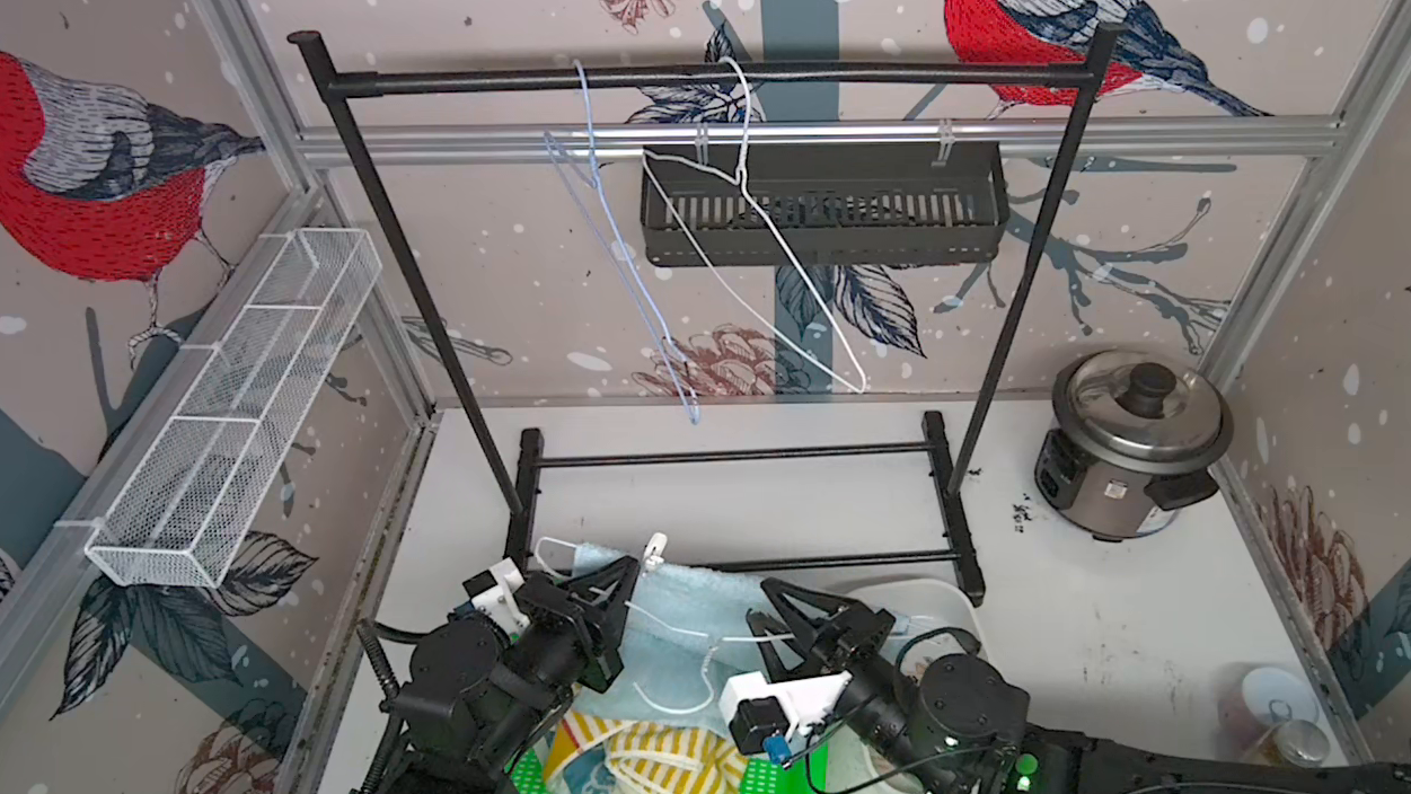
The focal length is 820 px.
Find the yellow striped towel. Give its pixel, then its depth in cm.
(676, 769), 81.9 cm
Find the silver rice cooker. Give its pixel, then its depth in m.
(1138, 434), 0.945 m
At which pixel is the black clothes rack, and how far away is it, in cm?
(700, 53), 91.2 cm
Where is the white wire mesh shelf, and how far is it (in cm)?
(178, 512), 71.7 cm
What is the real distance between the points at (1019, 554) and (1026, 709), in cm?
57.4
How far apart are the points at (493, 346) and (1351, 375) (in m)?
1.11
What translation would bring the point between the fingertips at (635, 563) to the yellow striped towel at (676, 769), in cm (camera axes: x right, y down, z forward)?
2.6, 21.7, 9.1
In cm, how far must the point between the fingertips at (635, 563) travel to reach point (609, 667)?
9.7
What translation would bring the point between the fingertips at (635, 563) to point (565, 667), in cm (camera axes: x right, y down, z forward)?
-4.0, 7.0, -9.0
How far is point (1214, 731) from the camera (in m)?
0.91
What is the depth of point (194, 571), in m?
0.65
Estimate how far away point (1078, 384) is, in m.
1.01
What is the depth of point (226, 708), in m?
0.85
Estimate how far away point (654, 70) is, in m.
0.65
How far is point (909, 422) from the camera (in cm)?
122.0
